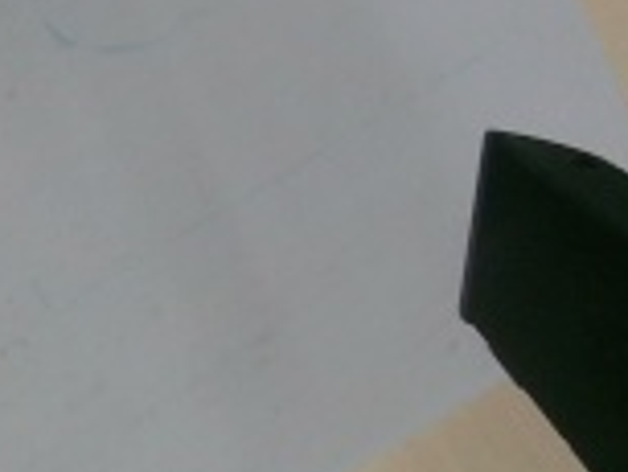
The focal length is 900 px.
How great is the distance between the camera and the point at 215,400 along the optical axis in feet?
1.201

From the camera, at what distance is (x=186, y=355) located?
0.358 metres

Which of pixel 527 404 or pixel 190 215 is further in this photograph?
pixel 527 404

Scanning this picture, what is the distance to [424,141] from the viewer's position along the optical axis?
0.382 meters

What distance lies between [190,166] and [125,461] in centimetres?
12.0

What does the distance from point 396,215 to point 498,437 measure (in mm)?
122

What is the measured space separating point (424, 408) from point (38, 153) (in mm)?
193

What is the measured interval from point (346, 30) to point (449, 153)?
0.067 meters

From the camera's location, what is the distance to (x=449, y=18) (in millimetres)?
377

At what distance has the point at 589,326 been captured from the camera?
0.303 ft

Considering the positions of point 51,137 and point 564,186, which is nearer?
point 564,186

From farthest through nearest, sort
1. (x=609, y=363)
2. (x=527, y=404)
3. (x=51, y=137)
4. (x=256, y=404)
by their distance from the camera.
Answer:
(x=527, y=404), (x=256, y=404), (x=51, y=137), (x=609, y=363)

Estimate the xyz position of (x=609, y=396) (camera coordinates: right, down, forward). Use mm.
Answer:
(25, 14, 91)

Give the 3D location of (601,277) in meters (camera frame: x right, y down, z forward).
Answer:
(0.025, 0.003, 0.090)

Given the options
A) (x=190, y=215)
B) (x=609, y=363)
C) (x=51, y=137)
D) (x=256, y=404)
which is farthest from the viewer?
(x=256, y=404)

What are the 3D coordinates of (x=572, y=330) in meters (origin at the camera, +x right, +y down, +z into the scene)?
(0.024, 0.009, 0.095)

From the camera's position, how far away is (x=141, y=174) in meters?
0.340

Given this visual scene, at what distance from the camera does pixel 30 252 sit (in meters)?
0.329

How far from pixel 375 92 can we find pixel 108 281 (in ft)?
0.428

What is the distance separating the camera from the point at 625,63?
438 mm

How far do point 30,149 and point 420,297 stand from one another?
0.171m

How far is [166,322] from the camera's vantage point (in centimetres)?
35.3

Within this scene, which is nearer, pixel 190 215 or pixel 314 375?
pixel 190 215
